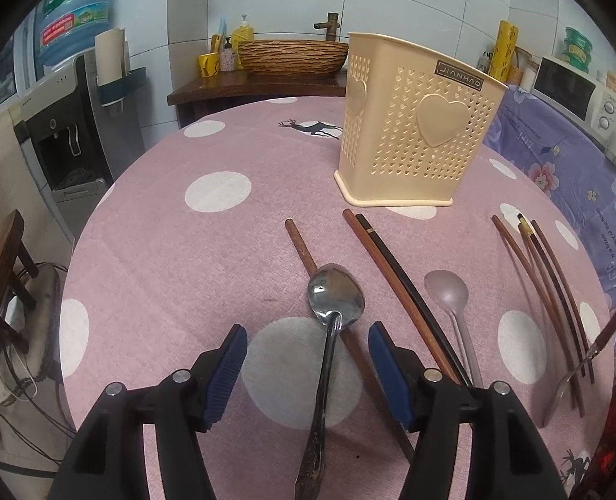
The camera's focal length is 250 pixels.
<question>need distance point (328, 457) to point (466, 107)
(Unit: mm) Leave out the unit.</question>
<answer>266</answer>
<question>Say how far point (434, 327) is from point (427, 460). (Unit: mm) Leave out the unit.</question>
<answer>123</answer>
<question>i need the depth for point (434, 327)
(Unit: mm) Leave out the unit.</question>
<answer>147</answer>
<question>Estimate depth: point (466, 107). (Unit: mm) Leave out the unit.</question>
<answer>153</answer>
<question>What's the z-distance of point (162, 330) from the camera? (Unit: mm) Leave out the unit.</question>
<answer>136</answer>
